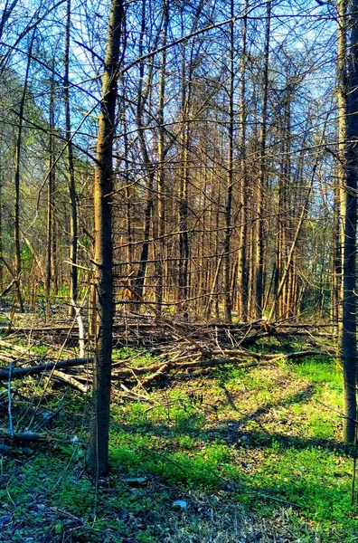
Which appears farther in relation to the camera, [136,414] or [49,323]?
[49,323]

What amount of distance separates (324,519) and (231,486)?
98 cm

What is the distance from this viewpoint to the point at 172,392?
22.8 ft

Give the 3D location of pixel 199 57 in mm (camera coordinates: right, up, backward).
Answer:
(227, 2383, -4270)

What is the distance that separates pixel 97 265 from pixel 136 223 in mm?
7965

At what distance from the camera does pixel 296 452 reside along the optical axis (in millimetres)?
5367

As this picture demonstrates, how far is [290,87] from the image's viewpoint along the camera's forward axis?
5191 millimetres

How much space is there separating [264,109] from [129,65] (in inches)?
286

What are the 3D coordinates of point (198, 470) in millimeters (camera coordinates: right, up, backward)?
(226, -2303, -4445)

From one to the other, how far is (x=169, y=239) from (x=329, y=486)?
10457 millimetres

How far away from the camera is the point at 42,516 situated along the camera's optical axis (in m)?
3.12

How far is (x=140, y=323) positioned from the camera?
952 centimetres

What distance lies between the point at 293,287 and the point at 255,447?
16.6 meters

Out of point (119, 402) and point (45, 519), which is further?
point (119, 402)

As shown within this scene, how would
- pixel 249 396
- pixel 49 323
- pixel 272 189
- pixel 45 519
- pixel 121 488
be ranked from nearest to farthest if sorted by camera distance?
pixel 45 519 → pixel 121 488 → pixel 249 396 → pixel 49 323 → pixel 272 189

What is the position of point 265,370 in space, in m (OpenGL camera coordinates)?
(1.86, -2.13, -8.26)

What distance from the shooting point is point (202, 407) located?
258 inches

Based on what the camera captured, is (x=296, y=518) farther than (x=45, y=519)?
Yes

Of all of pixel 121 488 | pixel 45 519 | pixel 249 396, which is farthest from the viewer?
pixel 249 396

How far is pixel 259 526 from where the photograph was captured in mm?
3631

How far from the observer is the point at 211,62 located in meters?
4.30

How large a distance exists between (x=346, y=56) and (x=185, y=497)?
234 inches

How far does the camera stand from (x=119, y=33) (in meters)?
3.46
